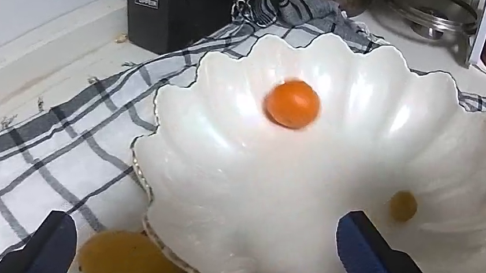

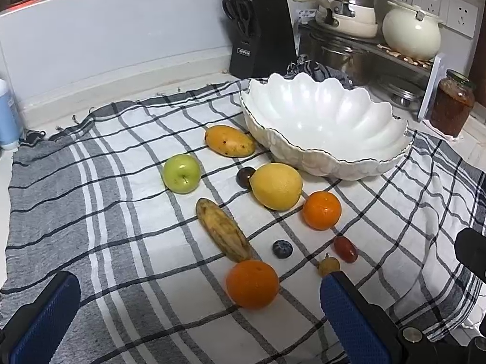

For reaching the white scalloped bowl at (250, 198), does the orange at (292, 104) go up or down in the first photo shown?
down
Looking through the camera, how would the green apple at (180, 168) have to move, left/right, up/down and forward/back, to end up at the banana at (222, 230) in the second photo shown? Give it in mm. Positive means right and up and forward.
[47, -68, -53]
